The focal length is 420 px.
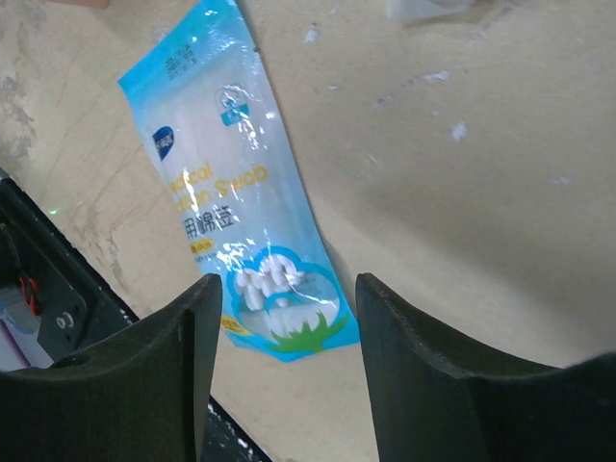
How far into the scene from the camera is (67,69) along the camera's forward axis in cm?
25.2

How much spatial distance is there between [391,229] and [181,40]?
0.438ft

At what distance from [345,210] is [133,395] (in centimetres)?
13.7

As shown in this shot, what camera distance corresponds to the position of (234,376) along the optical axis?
264 millimetres

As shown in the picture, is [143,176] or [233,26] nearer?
[233,26]

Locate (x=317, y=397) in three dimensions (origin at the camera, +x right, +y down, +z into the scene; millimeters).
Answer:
(5, 94, 234)

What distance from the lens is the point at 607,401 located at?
0.036 m

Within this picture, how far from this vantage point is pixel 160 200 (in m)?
0.248

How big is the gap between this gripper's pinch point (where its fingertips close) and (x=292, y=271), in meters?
0.047

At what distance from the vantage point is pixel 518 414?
0.049 m

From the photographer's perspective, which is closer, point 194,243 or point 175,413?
point 175,413

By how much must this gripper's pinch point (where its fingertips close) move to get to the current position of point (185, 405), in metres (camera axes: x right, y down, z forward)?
(-0.022, 0.023, -0.053)

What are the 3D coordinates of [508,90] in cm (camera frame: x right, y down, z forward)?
(6.8, -4.8, 14.5)

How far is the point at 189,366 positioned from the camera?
98 millimetres

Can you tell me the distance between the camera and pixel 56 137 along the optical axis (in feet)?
0.916

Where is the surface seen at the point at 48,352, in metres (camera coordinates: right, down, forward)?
(-0.239, 0.112, 0.371)

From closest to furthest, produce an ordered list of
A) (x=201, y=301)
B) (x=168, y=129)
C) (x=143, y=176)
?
(x=201, y=301) < (x=168, y=129) < (x=143, y=176)

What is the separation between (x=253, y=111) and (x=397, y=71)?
6.6 cm

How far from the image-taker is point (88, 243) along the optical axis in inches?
11.82

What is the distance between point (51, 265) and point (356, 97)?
26.9 centimetres

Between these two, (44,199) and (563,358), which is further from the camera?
(44,199)

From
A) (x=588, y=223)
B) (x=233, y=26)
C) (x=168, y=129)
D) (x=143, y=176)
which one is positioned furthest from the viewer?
(x=143, y=176)

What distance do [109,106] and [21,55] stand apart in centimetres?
8.9

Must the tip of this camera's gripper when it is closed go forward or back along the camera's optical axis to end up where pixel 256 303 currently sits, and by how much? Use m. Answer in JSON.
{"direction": "forward", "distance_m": 0.060}

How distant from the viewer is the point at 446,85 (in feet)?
0.504

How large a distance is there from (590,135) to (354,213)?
0.293 feet

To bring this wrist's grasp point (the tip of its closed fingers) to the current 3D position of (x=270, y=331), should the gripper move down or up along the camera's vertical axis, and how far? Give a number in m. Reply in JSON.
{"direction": "down", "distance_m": 0.034}
